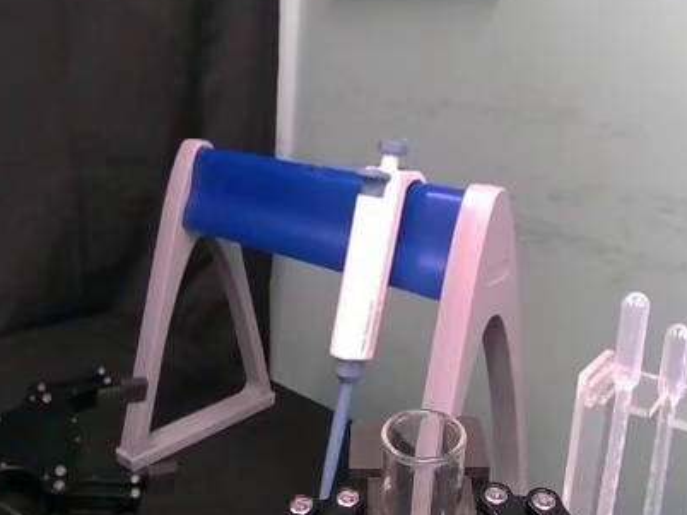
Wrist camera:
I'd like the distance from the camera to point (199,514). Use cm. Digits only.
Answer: 55.0
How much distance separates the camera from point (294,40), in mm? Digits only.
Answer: 998
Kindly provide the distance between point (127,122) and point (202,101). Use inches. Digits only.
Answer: 4.5
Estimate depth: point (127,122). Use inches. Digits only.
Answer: 33.9
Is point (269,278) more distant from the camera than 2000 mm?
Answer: No.
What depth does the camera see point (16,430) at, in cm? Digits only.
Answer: 42.2
